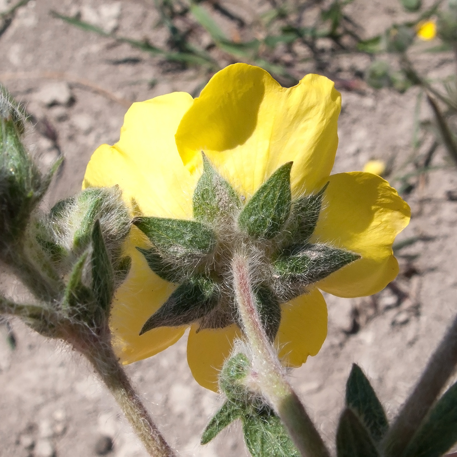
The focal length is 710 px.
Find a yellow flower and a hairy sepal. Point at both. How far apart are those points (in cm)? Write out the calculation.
Yellow flower: at (245, 162), depth: about 5.5 cm
Hairy sepal: at (178, 237), depth: about 5.2 cm
Offset in the image plane: about 0.8 cm
Depth offset = 5.5 - 5.2 = 0.3 cm
Straight-line distance = sqrt(offset in the image plane^2 + depth offset^2) = sqrt(0.8^2 + 0.3^2) = 0.9 cm
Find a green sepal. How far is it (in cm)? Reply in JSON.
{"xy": [101, 269], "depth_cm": 4.5}
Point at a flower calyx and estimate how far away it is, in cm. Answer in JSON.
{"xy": [232, 236], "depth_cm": 5.3}
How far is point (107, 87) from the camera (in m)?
0.13
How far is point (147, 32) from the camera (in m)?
0.14
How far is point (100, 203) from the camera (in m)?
0.05
